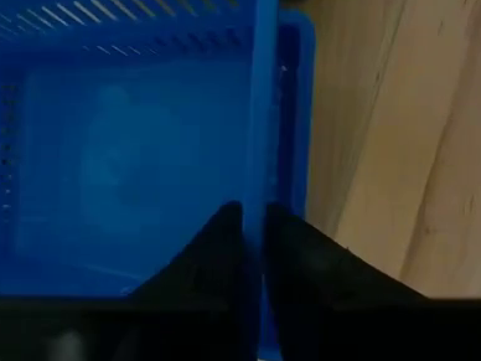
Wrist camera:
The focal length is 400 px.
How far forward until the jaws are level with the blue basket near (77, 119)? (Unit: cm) Roughly 9.5 centimetres.
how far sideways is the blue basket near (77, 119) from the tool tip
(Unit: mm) Close to 82 millimetres to the left.
